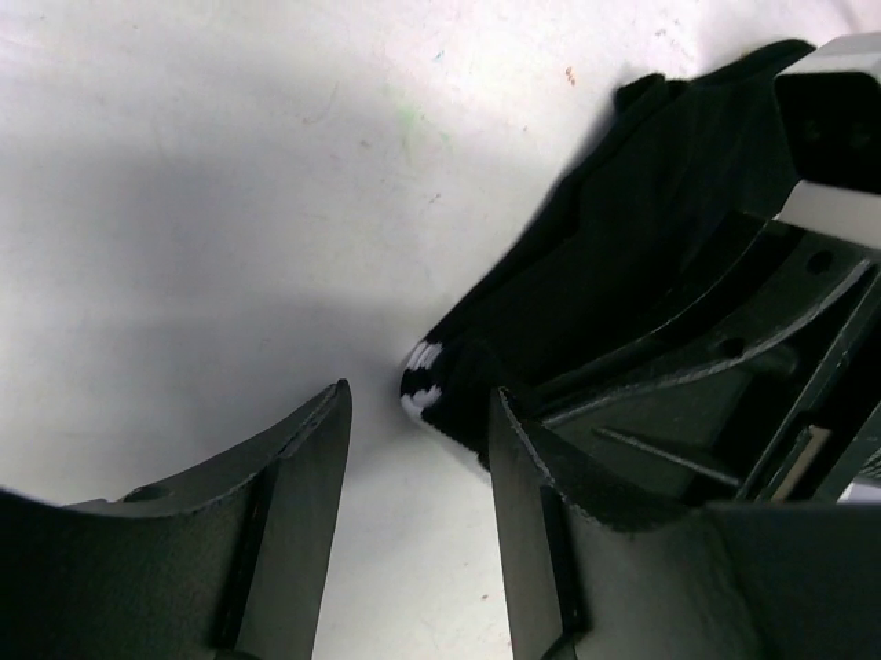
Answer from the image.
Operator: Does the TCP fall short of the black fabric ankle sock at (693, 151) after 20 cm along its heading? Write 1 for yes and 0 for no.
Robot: 0
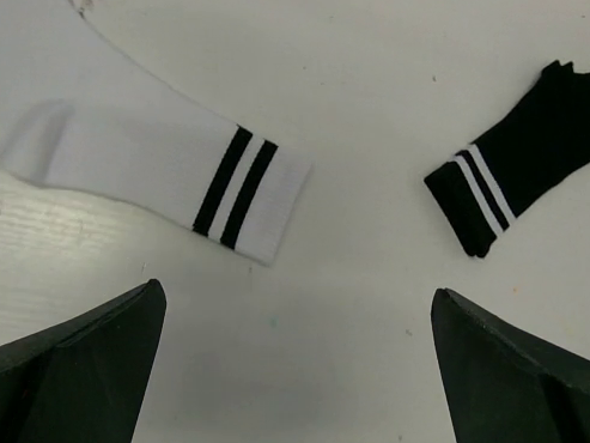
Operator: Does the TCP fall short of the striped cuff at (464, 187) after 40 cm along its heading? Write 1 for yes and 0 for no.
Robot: 0
